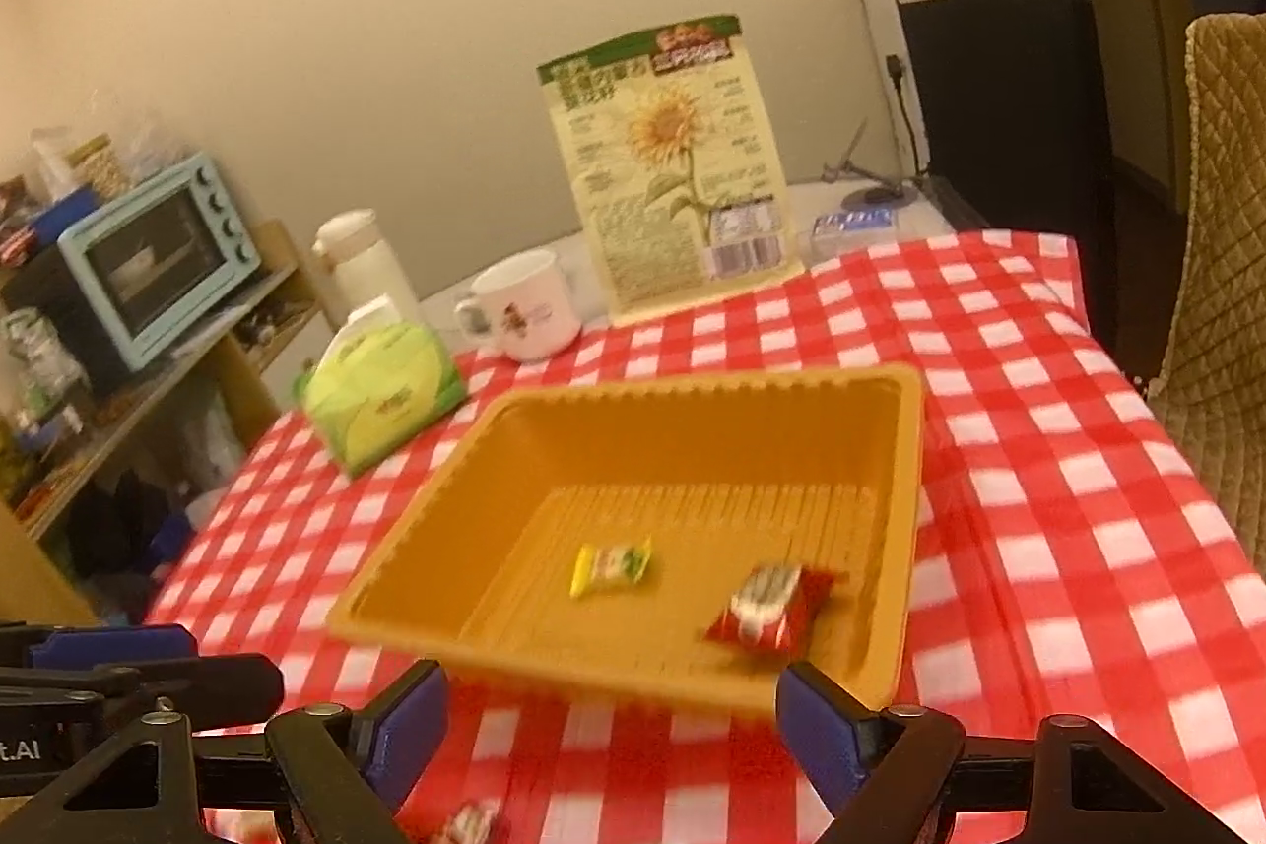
**Question:** Seen from the camera, which is farther off, the orange tray located at <738, 472> or the red snack packet located at <770, 615>?
**Answer:** the orange tray

**Question:** How wide do my fingers need to spread to hold the red snack packet located at <770, 615>?
**Answer:** 3.7 centimetres

